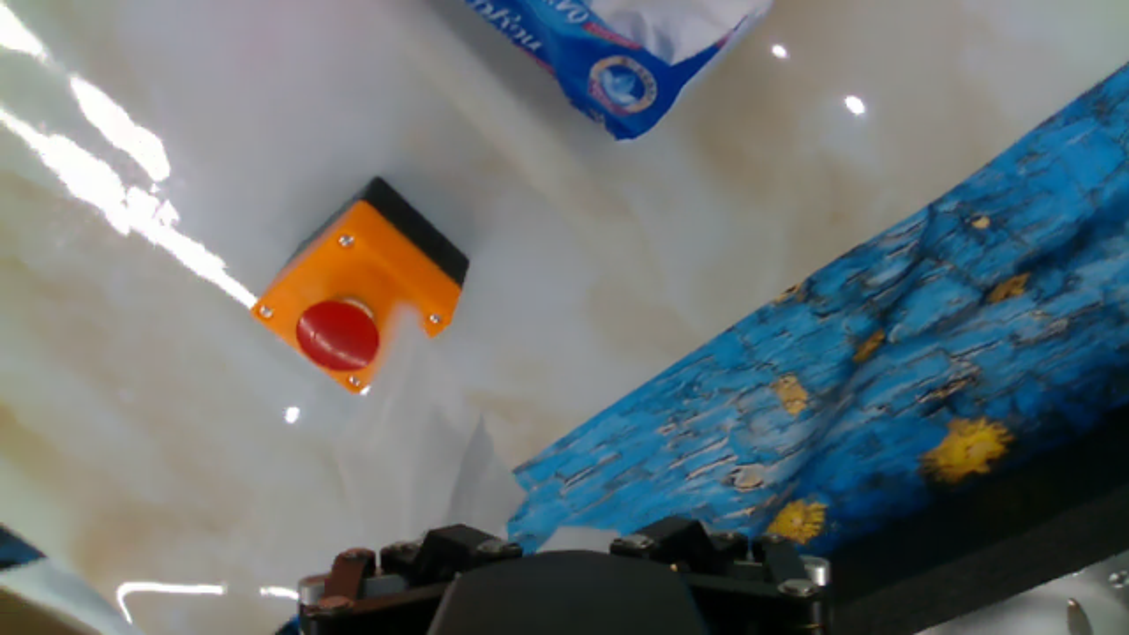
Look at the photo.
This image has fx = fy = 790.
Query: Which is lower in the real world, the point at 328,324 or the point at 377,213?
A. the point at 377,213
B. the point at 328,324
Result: A
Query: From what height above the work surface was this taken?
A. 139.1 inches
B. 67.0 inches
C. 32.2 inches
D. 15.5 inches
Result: D
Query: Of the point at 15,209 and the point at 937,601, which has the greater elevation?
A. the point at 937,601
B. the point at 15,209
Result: A
